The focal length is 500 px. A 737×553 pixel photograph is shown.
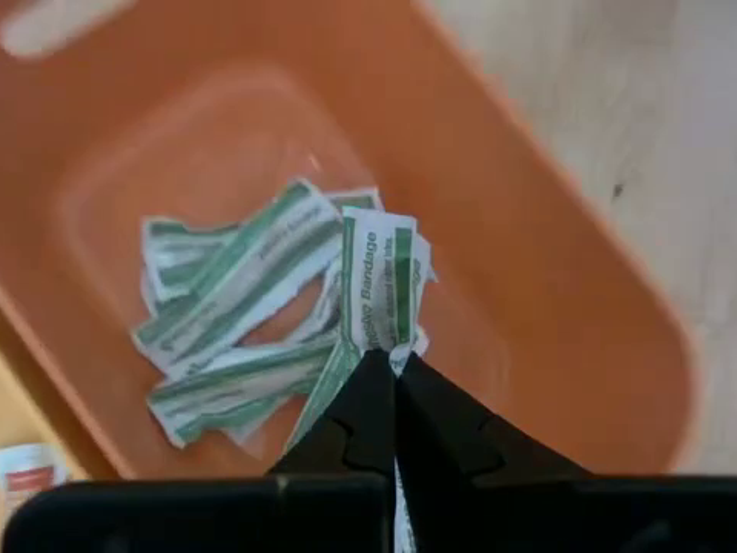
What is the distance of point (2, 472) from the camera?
16.4 cm

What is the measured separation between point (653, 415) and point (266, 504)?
0.126 m

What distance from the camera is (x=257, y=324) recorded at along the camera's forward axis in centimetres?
17.9

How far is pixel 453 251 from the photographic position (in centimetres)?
18.1

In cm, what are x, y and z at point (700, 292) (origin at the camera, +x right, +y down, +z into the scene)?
(13.2, 0.6, 20.3)

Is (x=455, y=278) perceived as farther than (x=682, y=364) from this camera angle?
Yes

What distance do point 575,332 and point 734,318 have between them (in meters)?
0.098

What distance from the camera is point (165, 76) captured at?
0.594ft

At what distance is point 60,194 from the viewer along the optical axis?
7.33 inches

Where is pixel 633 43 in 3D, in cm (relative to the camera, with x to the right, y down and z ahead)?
(11.1, -9.8, 21.5)

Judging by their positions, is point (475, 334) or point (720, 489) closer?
point (720, 489)

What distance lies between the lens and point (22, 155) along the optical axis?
6.47 inches

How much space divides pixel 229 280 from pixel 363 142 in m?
0.072

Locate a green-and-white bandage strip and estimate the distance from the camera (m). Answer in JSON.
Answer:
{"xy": [376, 300], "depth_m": 0.170}

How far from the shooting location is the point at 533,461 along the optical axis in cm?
6.1

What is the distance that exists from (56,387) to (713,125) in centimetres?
26.4

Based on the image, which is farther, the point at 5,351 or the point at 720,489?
the point at 5,351

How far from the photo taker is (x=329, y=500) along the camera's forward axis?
0.035 m
